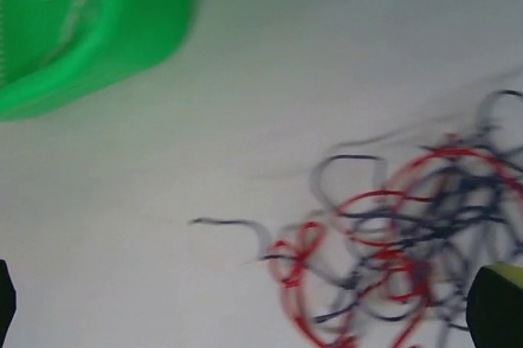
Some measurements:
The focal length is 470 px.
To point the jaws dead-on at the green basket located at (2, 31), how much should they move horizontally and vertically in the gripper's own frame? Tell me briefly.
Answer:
Move 0.213 meters to the left and 0.044 meters down.
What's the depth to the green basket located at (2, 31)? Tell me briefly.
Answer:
Looks like 0.417 meters.
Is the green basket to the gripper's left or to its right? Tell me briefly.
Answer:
Left, that's it.
